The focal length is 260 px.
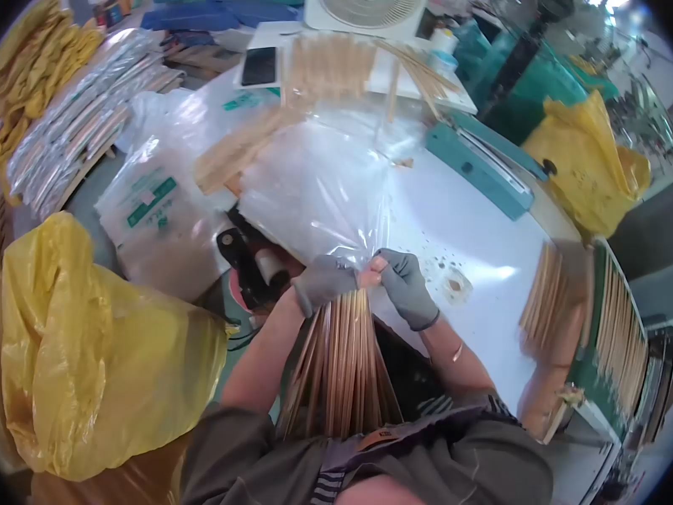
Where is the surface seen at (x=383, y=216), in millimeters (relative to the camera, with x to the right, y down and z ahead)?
(80, -62, 432)

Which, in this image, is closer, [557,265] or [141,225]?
[557,265]

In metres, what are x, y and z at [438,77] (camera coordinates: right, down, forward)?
(0.260, -0.446, 0.507)

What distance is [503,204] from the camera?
53.3 cm

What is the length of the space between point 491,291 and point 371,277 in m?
0.334

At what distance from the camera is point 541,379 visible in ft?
1.256

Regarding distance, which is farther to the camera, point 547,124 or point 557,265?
point 557,265

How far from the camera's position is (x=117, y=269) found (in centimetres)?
74.8

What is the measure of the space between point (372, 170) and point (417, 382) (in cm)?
41.6

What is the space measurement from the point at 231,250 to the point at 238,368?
15.92 inches

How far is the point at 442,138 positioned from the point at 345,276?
42.6cm

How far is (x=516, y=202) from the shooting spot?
0.505 metres

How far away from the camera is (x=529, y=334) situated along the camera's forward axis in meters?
0.444

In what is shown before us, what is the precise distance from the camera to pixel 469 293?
0.467 meters

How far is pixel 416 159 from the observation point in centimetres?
54.0

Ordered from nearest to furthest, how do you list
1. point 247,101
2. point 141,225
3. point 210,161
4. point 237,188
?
point 210,161
point 237,188
point 247,101
point 141,225

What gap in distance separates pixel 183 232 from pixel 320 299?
0.712m

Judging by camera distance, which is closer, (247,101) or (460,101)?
(460,101)

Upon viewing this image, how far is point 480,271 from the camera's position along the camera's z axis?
0.487 m

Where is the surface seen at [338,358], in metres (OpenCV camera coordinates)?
(0.003, 0.140, 0.321)

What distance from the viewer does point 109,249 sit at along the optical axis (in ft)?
2.475

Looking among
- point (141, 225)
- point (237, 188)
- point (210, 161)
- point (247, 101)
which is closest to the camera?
point (210, 161)

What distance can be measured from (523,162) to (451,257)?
0.285 metres
